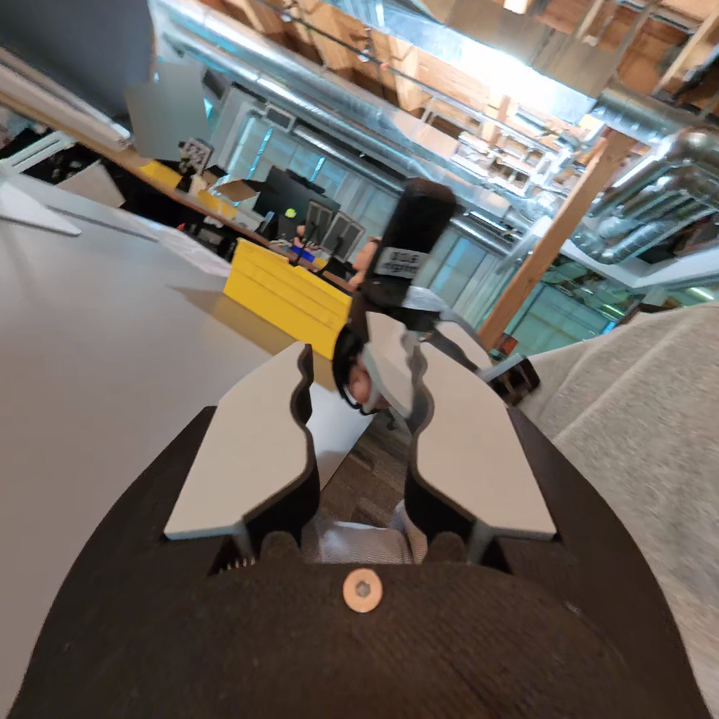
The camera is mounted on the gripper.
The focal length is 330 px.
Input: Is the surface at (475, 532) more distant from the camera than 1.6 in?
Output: Yes.
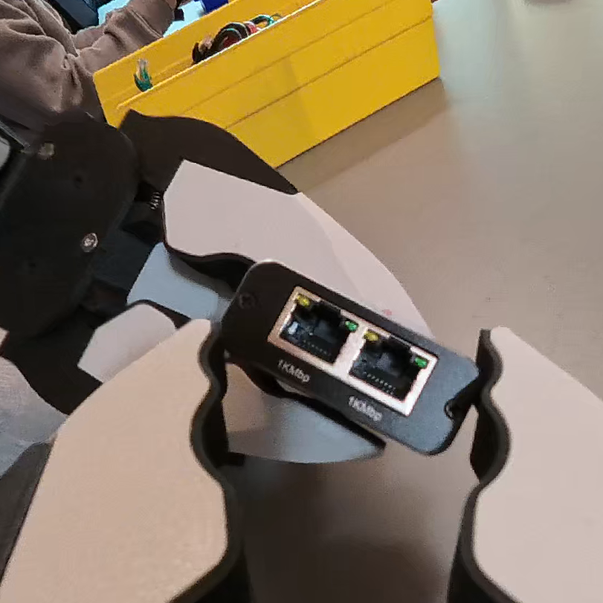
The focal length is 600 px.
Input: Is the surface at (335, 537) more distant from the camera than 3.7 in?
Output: Yes.
